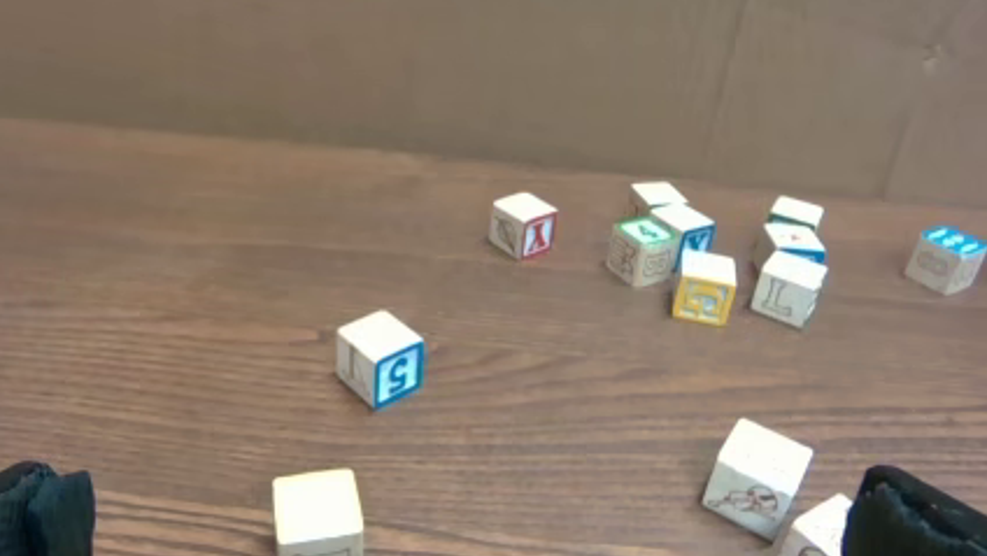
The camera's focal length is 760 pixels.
Treated as a south-up map, would the white cube at pixel (792, 278) lie to the north of the small cube at pixel (760, 468)? no
To come at the white cube at pixel (792, 278) from its side facing away from the gripper, should you approach it from its right or left, in the camera's view? right
If a rail moved the gripper sideways until it reached the small cube at pixel (760, 468), would it carry the gripper left or right in the camera image? right
